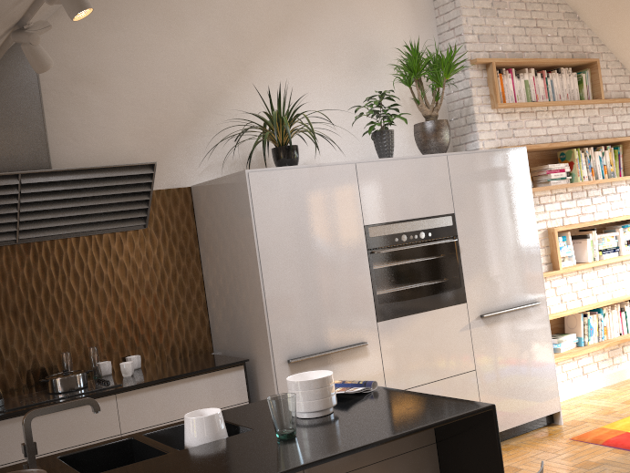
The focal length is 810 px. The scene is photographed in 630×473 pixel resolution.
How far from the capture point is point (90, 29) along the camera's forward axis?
492 centimetres

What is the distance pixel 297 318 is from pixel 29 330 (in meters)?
1.53

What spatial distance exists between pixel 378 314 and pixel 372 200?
0.70 m

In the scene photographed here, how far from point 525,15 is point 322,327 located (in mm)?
3369

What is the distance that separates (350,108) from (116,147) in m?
1.79

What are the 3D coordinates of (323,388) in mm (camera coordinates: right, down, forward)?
(31, 568, 3011)

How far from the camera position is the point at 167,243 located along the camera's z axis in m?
5.10

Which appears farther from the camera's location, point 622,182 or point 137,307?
point 622,182

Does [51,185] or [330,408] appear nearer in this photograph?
[330,408]

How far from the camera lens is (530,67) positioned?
22.0 feet

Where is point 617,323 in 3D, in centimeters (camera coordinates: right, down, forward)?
(261, 75, 694)

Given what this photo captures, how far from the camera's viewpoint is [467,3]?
6.19 m

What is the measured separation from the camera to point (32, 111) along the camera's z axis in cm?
441

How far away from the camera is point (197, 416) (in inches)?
123

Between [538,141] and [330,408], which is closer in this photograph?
[330,408]

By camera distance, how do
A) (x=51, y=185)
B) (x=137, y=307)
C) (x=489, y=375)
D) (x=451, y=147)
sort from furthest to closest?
1. (x=451, y=147)
2. (x=489, y=375)
3. (x=137, y=307)
4. (x=51, y=185)

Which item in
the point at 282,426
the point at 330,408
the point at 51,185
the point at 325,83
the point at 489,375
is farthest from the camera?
the point at 325,83

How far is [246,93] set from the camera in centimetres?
546

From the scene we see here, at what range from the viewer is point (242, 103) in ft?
17.8

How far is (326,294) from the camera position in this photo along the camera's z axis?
15.6 ft

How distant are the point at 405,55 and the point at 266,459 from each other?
4.05 metres

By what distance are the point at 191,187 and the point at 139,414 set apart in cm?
154

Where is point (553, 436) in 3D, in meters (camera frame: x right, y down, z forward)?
(1.63, 1.36, 5.50)
